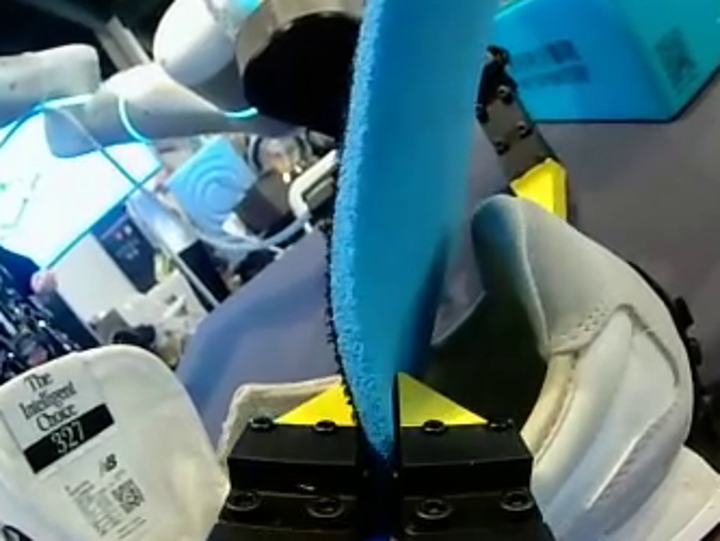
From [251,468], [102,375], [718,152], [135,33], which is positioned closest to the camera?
[251,468]

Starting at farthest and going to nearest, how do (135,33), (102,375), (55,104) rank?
(135,33) > (55,104) > (102,375)

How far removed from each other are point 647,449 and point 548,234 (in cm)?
6.2

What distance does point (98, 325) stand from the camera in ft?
9.925

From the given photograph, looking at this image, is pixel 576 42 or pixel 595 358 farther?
pixel 576 42

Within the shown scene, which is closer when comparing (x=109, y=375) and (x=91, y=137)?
(x=109, y=375)

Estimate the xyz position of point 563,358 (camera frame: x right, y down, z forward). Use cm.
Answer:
(4.6, 2.1, 9.5)

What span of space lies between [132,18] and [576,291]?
7.292m

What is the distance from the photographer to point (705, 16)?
27.5 cm

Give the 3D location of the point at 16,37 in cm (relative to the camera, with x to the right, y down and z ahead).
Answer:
(-448.7, -274.0, 401.3)

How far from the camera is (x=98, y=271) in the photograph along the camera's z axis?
12.897 ft

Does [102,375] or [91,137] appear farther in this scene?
[91,137]

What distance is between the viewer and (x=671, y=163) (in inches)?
10.34

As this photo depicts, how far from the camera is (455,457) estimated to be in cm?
7.7

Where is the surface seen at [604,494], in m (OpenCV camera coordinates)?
(0.058, 0.057, 0.090)

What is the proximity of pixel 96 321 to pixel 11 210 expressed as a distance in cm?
182.8

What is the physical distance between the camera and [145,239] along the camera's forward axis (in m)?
4.358

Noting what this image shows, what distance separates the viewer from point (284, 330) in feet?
1.746

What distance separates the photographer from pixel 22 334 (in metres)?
1.201

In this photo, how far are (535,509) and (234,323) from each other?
26.69 inches

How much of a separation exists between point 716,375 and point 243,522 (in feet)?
0.587

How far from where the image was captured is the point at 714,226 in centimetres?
19.5
